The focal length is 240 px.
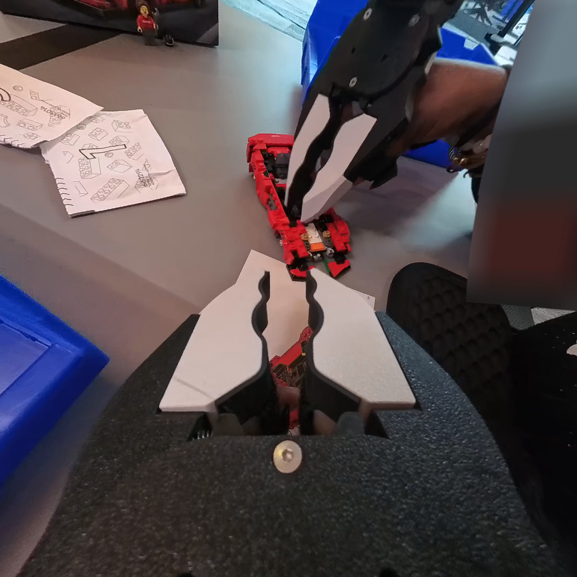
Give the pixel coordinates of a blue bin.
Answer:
[37, 359]

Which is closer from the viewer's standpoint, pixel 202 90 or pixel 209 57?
pixel 202 90

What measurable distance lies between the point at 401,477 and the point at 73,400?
14.9 cm

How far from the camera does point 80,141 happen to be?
9.00 inches

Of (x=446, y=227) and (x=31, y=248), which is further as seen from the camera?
(x=446, y=227)

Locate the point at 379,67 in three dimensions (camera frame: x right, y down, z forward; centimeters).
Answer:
(6.1, -14.7, 16.1)

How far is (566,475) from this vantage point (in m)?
0.160

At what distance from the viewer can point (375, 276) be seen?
24.8cm

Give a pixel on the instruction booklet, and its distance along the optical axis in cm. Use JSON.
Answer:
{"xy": [256, 262], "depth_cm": 22.0}

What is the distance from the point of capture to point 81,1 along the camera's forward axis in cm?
30.6

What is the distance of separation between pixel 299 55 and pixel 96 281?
21.53 inches

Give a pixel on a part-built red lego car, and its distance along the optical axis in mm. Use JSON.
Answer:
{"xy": [290, 237], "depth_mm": 216}

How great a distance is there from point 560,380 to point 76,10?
0.653 meters

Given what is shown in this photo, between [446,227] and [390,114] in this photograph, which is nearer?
[390,114]

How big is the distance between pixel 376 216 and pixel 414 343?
0.809 ft

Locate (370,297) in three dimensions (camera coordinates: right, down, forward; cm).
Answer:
(7.9, 0.9, 23.3)

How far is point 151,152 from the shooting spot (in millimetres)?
240

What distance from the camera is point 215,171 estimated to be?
26.2 cm

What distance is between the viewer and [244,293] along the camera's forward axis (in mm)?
106

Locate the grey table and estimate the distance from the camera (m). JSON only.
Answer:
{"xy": [187, 93], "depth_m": 0.314}

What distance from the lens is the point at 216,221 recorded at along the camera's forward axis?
0.758 ft

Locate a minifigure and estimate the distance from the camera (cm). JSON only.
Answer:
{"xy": [146, 23], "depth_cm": 32.5}
